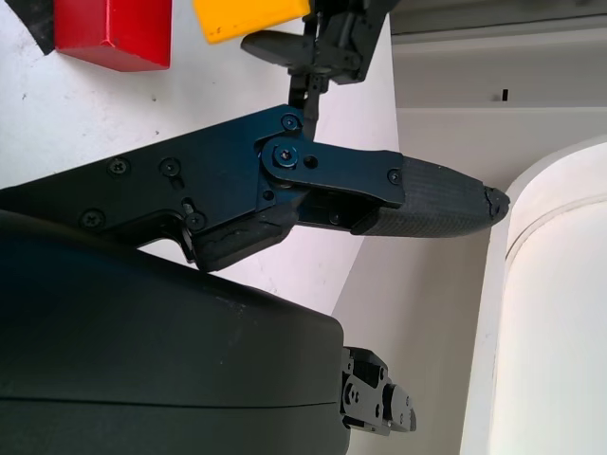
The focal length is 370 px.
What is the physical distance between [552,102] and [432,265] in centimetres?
92.9

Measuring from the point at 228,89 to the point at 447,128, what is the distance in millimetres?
1354

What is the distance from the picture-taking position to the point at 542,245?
120.9 centimetres

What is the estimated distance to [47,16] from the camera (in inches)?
8.55

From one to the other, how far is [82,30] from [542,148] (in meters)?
1.478

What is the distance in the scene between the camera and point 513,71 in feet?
5.649

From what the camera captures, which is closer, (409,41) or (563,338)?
(563,338)

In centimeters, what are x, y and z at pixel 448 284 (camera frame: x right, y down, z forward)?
(40.0, 16.5, 109.1)

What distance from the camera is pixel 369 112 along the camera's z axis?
30.29 inches

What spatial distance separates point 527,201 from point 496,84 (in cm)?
80.4

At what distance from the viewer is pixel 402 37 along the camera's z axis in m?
2.100

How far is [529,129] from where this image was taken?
4.610 ft

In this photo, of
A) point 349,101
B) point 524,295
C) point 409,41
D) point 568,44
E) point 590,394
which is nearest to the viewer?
point 349,101

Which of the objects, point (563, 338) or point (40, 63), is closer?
point (40, 63)

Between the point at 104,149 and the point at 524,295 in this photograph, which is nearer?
the point at 104,149

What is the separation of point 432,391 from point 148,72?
914 mm

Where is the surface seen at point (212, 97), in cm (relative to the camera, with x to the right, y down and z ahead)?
(-9.3, -12.4, 35.2)

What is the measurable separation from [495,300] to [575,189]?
0.723 metres

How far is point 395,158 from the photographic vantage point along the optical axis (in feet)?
0.317

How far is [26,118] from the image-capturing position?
0.708 feet

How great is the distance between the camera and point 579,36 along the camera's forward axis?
5.633ft

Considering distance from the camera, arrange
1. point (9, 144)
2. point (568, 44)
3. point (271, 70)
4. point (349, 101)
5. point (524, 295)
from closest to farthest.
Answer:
point (9, 144)
point (271, 70)
point (349, 101)
point (524, 295)
point (568, 44)

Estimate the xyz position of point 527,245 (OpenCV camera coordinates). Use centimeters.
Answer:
(71.4, 5.8, 122.2)
